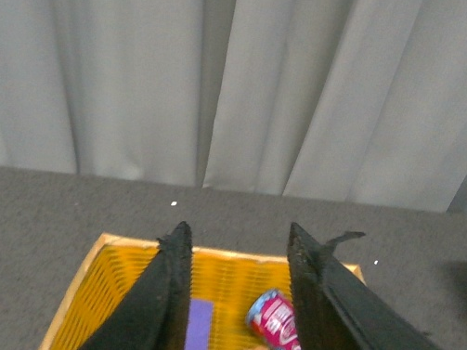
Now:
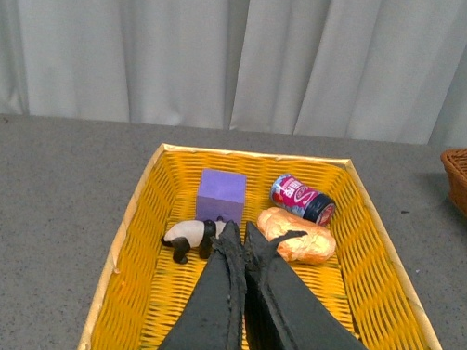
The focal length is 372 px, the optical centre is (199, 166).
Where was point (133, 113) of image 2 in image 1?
[81, 162]
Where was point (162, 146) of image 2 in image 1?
[103, 237]
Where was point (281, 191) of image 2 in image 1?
[263, 321]
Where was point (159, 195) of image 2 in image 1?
[89, 323]
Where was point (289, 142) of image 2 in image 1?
[277, 208]
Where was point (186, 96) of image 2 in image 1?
[147, 147]
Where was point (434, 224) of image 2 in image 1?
out of view
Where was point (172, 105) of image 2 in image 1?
[129, 156]
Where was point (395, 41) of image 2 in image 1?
[420, 92]
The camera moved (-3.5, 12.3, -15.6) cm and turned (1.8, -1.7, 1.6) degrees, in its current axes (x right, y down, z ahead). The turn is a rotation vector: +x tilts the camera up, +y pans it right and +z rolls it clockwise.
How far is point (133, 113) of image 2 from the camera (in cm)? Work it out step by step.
Match in image 1: (81, 162)
Lens distortion: small
With the camera's turn undone = (81, 162) rotated by (-1.8, 1.7, -1.6) degrees = (93, 177)
Shift in y = 177 − 113 = 64 px
Pixels from centre = 177 − 166 = 11 px
Depth = (focal length × move down − pixels from centre × move ahead) ÷ shift = (372 × 12.3 − 11 × (-15.6)) ÷ 64 = (4575.6 − (-171.6)) ÷ 64 = 4747.2 ÷ 64 = 74.2 cm
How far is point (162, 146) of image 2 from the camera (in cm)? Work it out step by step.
Match in image 1: (103, 237)
Lens distortion: small
With the camera's turn undone = (103, 237) rotated by (-1.8, 1.7, -1.6) degrees = (116, 251)
Shift in y = 251 − 146 = 105 px
Pixels from centre = 251 − 166 = 85 px
Depth = (focal length × move down − pixels from centre × move ahead) ÷ shift = (372 × 12.3 − 85 × (-15.6)) ÷ 105 = (4575.6 − (-1326)) ÷ 105 = 5901.6 ÷ 105 = 56.2 cm
